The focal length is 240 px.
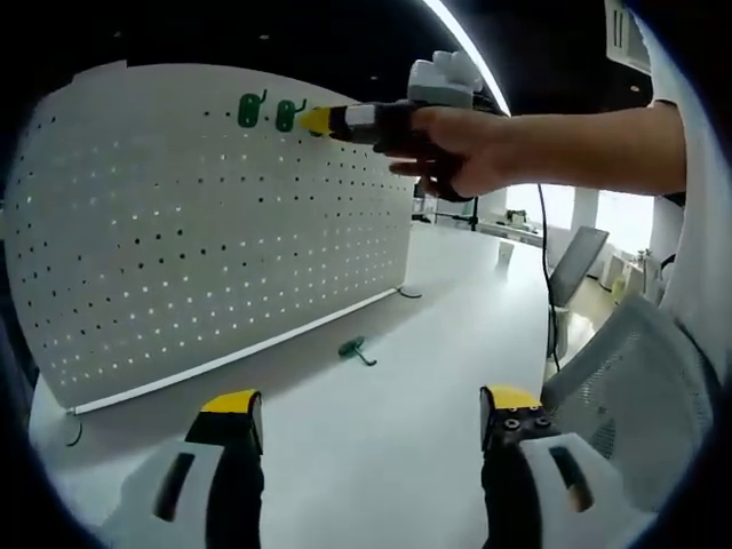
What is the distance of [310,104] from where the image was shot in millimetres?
258

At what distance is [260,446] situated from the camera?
74 millimetres

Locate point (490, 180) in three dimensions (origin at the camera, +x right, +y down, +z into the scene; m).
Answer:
(0.102, -0.084, 0.173)

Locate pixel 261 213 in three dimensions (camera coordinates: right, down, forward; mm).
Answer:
(-130, -80, 266)

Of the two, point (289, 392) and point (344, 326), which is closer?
point (289, 392)

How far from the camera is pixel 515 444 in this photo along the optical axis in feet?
0.18

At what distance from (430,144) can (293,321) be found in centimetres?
30.3

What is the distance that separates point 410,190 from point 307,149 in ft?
0.89

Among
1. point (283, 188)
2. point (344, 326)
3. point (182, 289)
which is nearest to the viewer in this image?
point (182, 289)

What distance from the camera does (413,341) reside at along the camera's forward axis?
37.3cm

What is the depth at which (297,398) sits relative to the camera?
0.798 feet

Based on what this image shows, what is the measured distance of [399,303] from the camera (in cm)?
50.0

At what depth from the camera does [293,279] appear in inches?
13.15

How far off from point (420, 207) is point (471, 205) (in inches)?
92.44

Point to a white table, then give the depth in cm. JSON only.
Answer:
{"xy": [378, 435], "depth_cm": 20.7}

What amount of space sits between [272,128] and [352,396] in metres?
0.33

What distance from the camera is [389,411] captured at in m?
0.24

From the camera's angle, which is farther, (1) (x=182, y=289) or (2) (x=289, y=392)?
(2) (x=289, y=392)

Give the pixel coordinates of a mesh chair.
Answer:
(623,378)
